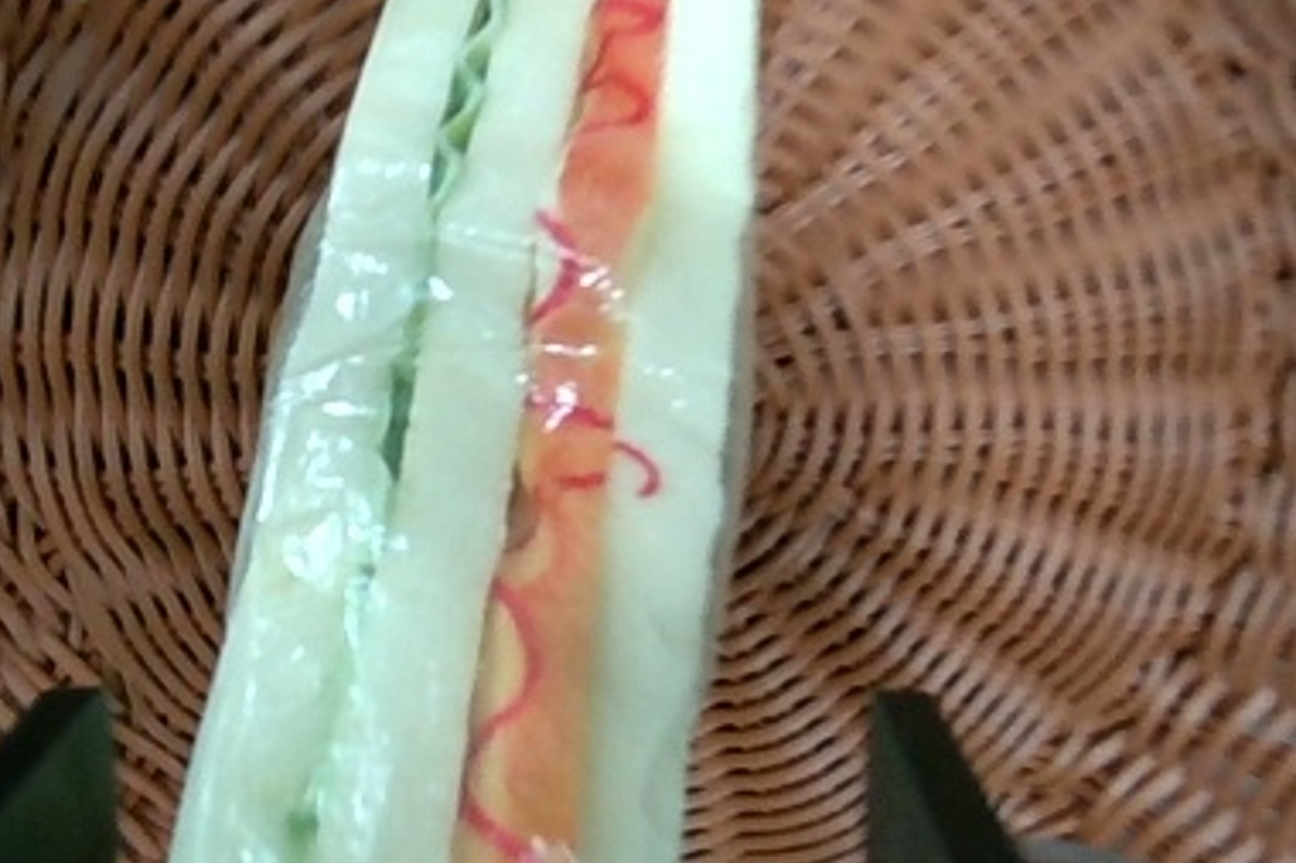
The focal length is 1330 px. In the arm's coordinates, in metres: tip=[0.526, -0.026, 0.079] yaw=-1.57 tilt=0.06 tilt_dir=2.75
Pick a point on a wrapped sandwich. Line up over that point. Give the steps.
Wrapped sandwich: pixel (506, 588)
Going straight down, the gripper lands at: (501, 717)
Error right in the image: about 0.003 m
Error up in the image: about 0.028 m
Image right, in the arm's axes = (cos(yaw), sin(yaw)) = (cos(-1.57), sin(-1.57)) = (0.001, -1.000)
Image up, in the arm's axes = (-sin(yaw), cos(yaw)) = (1.000, 0.001)
Move = error right * image right + error up * image up = 0.003 * (0.001, -1.000) + 0.028 * (1.000, 0.001) = (0.028, -0.003) m
New position = tip + move = (0.526, -0.026) + (0.028, -0.003) = (0.554, -0.029) m
Distance to move = sqrt(0.028^2 + (-0.003)^2) = 0.028 m
Lined up before the move (within 0.02 m)? 0.028 >= 0.02, so no
